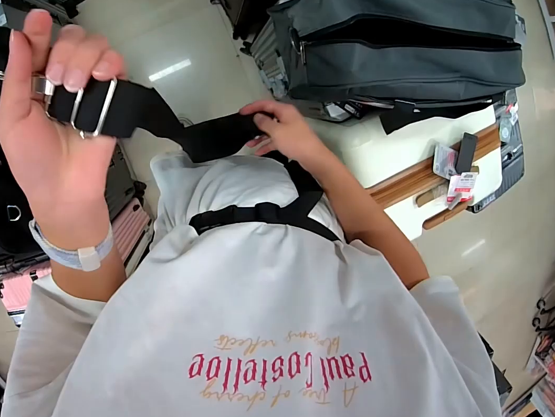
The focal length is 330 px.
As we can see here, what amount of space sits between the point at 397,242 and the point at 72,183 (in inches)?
14.66

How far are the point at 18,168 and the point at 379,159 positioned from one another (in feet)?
2.028

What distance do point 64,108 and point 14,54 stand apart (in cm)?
5.0

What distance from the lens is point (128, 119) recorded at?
196 mm

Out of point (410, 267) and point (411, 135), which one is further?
point (411, 135)

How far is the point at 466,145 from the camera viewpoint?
2.131 feet

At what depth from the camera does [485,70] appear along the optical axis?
429mm

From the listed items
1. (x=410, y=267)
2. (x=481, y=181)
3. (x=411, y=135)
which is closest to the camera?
(x=410, y=267)

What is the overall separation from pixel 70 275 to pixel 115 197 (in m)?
0.877

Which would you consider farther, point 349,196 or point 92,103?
point 349,196

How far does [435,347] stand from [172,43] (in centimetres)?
130.2

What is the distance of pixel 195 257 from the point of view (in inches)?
10.89

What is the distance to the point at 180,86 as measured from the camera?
120.0 centimetres

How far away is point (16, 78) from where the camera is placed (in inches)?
4.83

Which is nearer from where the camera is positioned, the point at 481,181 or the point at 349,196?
the point at 349,196

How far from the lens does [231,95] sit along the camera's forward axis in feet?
4.104

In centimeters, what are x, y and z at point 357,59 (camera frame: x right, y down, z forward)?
(11.7, -19.6, 39.9)

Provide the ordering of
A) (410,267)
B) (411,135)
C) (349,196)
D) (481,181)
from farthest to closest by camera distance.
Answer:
(481,181)
(411,135)
(349,196)
(410,267)

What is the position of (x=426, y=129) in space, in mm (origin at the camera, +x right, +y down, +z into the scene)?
(334, -158, 645)

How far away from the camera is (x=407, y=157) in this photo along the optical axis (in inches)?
25.56

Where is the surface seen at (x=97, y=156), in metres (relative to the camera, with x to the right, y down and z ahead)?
(-0.114, -0.032, 0.182)

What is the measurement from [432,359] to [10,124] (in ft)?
1.109

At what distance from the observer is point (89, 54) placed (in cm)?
14.6
